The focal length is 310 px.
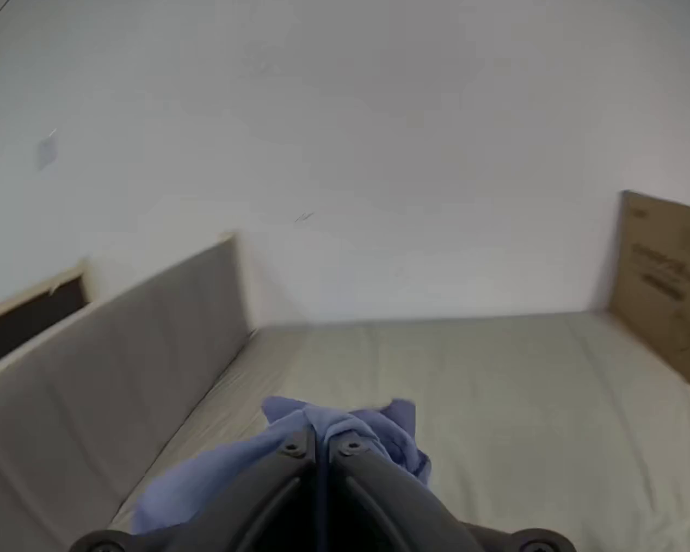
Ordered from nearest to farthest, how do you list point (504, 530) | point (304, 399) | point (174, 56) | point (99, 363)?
1. point (504, 530)
2. point (99, 363)
3. point (304, 399)
4. point (174, 56)

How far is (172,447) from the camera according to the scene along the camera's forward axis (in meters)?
0.586

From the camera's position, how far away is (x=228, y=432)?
65.1cm

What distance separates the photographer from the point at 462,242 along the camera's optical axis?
1.044 metres

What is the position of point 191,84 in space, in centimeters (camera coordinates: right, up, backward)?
(-55.5, 74.3, -93.6)

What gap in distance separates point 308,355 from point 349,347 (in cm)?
14.1

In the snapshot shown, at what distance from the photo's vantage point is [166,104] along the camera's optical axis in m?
0.959

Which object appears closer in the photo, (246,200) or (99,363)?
(99,363)

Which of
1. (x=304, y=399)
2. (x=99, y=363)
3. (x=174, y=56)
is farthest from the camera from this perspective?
(x=174, y=56)

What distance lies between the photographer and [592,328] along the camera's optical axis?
957mm

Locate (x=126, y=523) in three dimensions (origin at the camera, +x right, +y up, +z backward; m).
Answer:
(-0.415, -0.471, -0.359)

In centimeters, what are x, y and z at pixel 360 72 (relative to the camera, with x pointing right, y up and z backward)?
(6.4, 68.9, -90.6)

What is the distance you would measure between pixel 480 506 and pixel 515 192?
3.173ft

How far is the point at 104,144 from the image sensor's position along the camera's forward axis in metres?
1.003

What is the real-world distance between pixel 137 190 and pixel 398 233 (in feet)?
3.430

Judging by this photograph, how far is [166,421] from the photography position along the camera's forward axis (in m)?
0.605

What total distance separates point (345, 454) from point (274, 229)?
104.8 cm

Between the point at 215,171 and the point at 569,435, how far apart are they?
4.349ft

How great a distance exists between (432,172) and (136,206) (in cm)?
115.0

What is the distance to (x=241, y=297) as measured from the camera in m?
1.129

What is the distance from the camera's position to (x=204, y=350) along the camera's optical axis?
831mm

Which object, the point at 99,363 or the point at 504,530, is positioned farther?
the point at 99,363

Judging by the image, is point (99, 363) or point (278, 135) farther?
point (278, 135)
